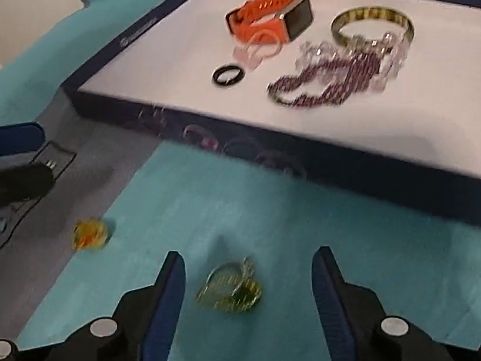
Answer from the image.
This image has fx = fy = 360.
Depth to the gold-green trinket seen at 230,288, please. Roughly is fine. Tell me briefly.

The depth of the gold-green trinket seen at 230,288 is 0.14 meters.

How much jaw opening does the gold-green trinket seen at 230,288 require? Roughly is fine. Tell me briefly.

The true width of the gold-green trinket seen at 230,288 is 0.03 meters.

